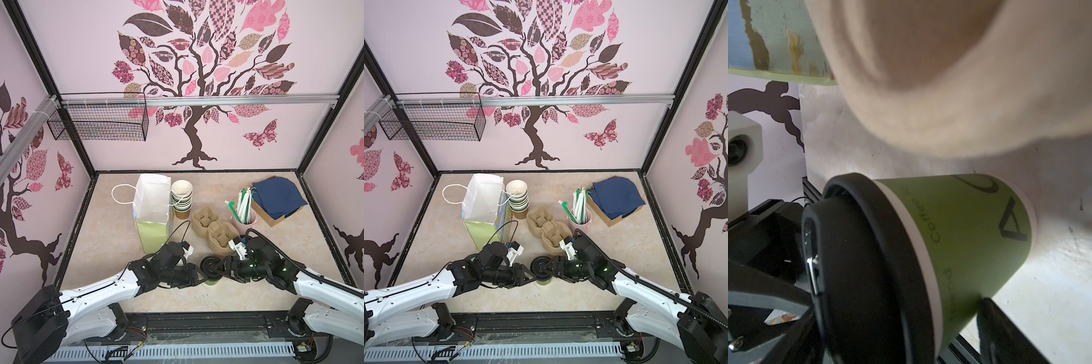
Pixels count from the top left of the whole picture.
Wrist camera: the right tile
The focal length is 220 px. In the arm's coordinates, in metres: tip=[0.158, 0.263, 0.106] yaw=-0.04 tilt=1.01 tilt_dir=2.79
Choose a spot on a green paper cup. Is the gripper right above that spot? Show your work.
Green paper cup: pixel (970, 230)
Spot straight below the gripper: (1018, 249)
Error right in the image ≈ 0.014 m (measured parallel to the ground, though from here the point appears left of the landing spot)
Error up in the image ≈ 0.033 m
Image right, in the arm's axes = (cos(yaw), sin(yaw)) = (cos(-0.04), sin(-0.04)) = (0.999, -0.040)
Image up, in the arm's axes = (-sin(yaw), cos(yaw)) = (0.040, 0.999)
Move = error right * image right + error up * image up = 0.014 * (0.999, -0.040) + 0.033 * (0.040, 0.999) = (0.015, 0.032) m
Goal = tip + move = (0.158, 0.263) + (0.015, 0.032) = (0.173, 0.295) m
Length of the move = sqrt(0.015^2 + 0.032^2) = 0.035 m
Lined up (within 0.02 m)? 0.035 >= 0.02, so no
